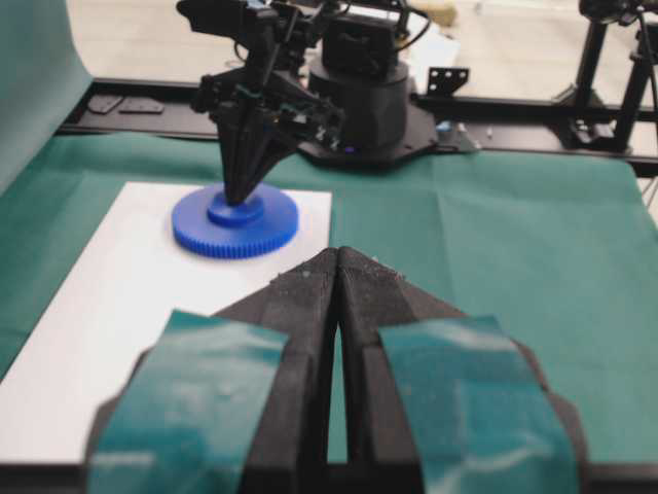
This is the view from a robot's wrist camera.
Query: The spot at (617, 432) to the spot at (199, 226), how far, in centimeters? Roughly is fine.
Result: 36
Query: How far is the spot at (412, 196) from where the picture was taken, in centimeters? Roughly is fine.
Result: 67
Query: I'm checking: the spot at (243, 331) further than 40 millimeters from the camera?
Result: yes
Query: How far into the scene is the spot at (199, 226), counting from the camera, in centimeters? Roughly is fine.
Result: 57
